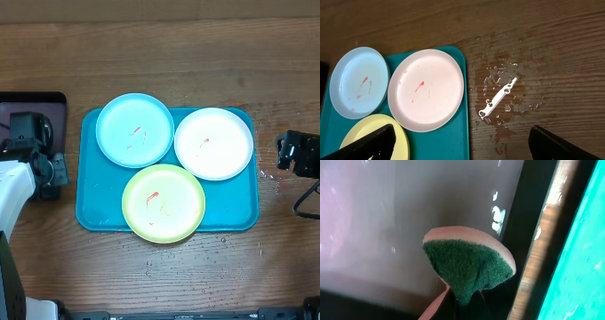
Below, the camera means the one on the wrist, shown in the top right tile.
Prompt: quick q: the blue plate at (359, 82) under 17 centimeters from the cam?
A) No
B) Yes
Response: A

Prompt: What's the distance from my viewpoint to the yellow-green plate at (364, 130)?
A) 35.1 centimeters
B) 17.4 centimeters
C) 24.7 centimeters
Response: A

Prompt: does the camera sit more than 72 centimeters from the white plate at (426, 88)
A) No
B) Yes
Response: A

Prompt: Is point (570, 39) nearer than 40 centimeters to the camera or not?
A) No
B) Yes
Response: B

